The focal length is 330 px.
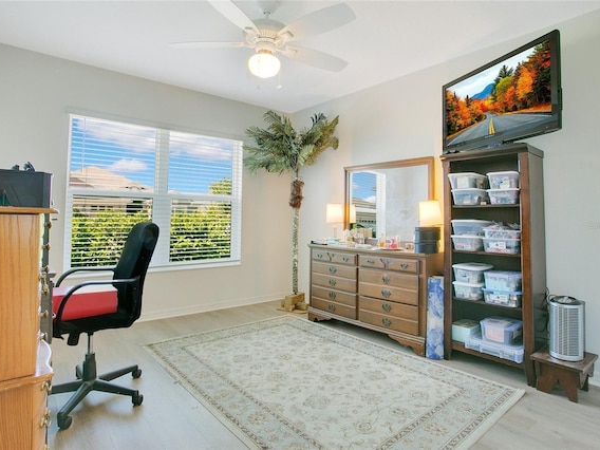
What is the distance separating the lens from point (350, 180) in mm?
4166

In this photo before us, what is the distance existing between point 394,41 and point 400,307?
2.35 meters

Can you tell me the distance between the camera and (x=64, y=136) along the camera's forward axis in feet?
10.6

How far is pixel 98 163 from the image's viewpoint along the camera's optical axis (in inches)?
136

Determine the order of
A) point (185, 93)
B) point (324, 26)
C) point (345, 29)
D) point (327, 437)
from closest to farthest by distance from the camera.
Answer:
point (327, 437) → point (324, 26) → point (345, 29) → point (185, 93)

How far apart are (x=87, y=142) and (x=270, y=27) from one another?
2.41 meters

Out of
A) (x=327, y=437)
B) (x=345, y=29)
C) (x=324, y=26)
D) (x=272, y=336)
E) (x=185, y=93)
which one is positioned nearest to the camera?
(x=327, y=437)

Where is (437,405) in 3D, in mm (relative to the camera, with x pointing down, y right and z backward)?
(1114, 848, -2081)

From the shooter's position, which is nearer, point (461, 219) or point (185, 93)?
point (461, 219)

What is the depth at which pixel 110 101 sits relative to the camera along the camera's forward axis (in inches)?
137

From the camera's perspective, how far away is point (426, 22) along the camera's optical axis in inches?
103

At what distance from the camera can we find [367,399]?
83.7 inches

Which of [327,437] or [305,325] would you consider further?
[305,325]

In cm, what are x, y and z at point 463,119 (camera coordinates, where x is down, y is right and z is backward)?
(-89, 138, -287)

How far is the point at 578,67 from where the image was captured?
2.55 meters

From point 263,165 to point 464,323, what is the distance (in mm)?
2912

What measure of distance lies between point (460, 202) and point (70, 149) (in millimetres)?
3747

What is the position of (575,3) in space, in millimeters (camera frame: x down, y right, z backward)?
(-1576, 1955, -2435)

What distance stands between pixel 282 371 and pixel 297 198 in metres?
2.43

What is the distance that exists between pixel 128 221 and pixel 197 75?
5.85 feet

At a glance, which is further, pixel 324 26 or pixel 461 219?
pixel 461 219

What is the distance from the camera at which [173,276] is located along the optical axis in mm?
3910

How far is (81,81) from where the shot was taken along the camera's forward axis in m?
3.32
